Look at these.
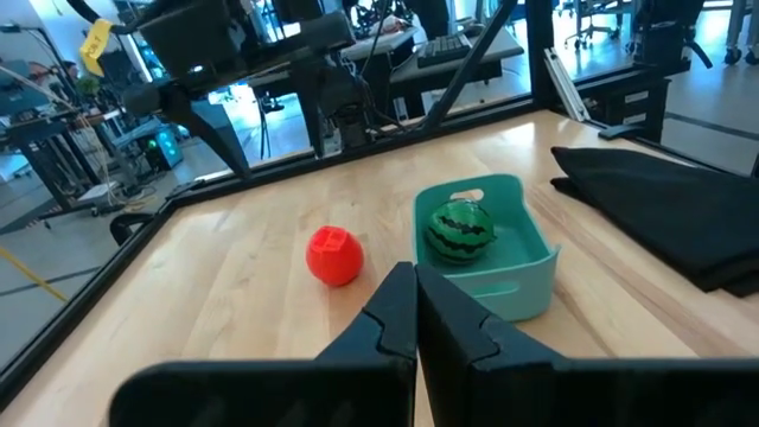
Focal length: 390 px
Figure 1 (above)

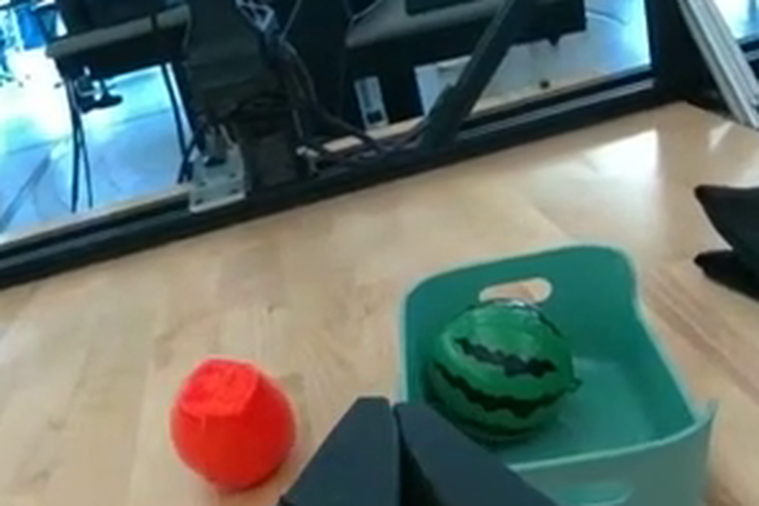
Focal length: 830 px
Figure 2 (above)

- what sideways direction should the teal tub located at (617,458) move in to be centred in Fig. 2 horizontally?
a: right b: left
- b
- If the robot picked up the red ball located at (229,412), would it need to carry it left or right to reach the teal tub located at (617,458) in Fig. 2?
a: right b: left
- a
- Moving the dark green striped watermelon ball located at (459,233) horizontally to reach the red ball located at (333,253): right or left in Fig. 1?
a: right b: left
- b
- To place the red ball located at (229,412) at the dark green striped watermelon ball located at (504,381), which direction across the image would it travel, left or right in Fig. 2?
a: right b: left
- a
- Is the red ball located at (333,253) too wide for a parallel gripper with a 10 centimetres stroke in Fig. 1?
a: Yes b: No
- b
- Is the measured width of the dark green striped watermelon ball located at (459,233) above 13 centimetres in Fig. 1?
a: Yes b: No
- b
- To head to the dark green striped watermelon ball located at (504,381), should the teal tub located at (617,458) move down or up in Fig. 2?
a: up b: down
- a
